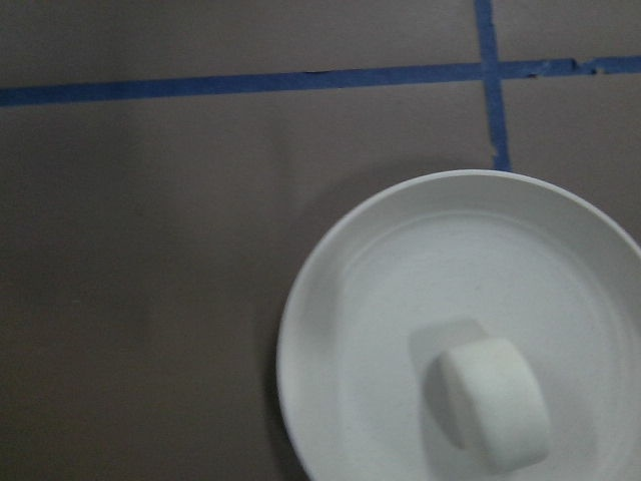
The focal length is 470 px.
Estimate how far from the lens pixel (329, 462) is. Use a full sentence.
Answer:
The distance between the lens and pixel (329, 462) is 23.3 cm.
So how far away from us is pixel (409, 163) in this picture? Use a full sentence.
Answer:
Pixel (409, 163) is at a depth of 26.1 cm.
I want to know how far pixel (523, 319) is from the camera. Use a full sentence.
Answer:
From the lens, pixel (523, 319) is about 25.0 cm away.
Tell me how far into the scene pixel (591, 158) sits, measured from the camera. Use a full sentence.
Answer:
From where the picture was taken, pixel (591, 158) is about 26.5 cm away.
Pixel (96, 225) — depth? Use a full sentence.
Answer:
The estimated depth of pixel (96, 225) from the camera is 25.4 cm.
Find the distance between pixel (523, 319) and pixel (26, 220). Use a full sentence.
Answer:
The actual distance between pixel (523, 319) and pixel (26, 220) is close to 27.4 cm.
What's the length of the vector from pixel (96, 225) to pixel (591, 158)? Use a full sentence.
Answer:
The distance separating pixel (96, 225) and pixel (591, 158) is roughly 27.9 cm.
